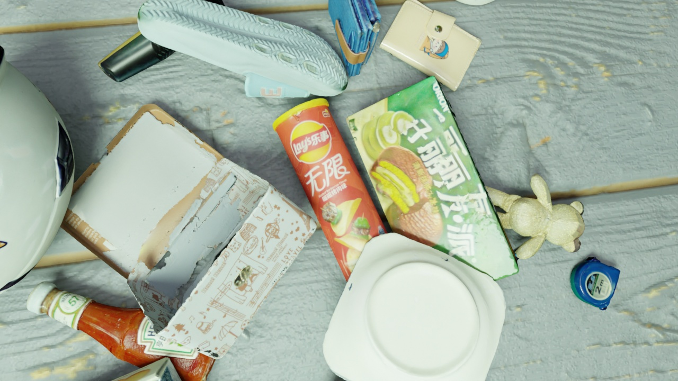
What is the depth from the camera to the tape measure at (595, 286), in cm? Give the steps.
Edges: (571, 270), (614, 291)
Physical size across the view ≈ 6.0 cm
Apparent size = √((614 - 571)² + (291 - 270)²) = 48 px
Focal length ≈ 490 px
Distance = focal length · physical size / apparent size = 490 · 6.0 / 48 = 61.2 cm
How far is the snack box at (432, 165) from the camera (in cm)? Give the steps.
Edges: (410, 85), (494, 279)
Physical size across the view ≈ 24.7 cm
Apparent size = √((494 - 410)² + (279 - 85)²) = 211 px
Distance = focal length · physical size / apparent size = 490 · 24.7 / 211 = 57.4 cm
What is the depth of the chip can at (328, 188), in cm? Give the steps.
Edges: (289, 109), (360, 255)
Physical size across the view ≈ 19.1 cm
Apparent size = √((360 - 289)² + (255 - 109)²) = 162 px
Distance = focal length · physical size / apparent size = 490 · 19.1 / 162 = 57.8 cm
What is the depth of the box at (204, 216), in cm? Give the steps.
Edges: (88, 169), (266, 298)
Physical size across the view ≈ 24.4 cm
Apparent size = √((266 - 88)² + (298 - 169)²) = 220 px
Distance = focal length · physical size / apparent size = 490 · 24.4 / 220 = 54.3 cm
